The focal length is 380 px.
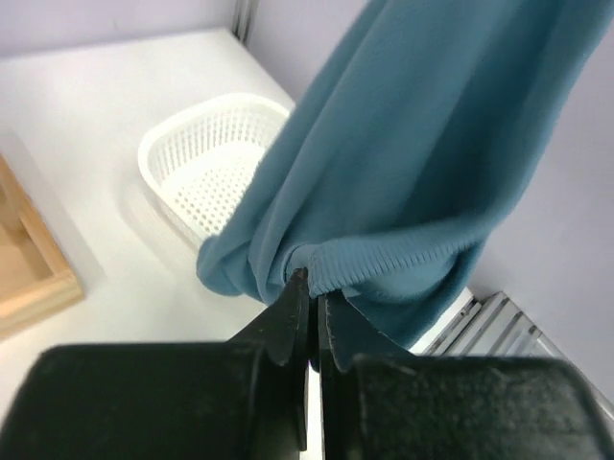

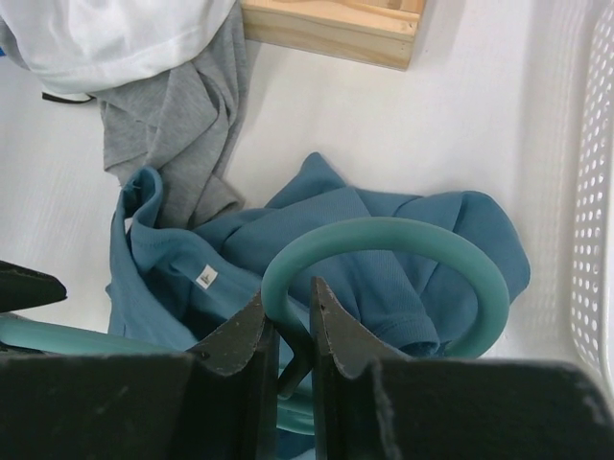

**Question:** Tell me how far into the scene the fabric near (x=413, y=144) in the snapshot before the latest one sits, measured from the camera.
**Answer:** about 0.147 m

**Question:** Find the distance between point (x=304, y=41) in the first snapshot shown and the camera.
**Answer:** about 0.702 m

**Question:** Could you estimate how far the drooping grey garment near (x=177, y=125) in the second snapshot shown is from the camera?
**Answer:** about 0.283 m

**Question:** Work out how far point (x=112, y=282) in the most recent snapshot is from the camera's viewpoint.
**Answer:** about 0.285 m

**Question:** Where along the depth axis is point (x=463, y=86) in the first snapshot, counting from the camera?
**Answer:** about 0.135 m

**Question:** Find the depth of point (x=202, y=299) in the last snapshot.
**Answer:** about 0.280 m

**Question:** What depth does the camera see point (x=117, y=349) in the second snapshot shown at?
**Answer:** about 0.135 m

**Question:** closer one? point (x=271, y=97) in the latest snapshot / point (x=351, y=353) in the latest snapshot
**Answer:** point (x=351, y=353) in the latest snapshot

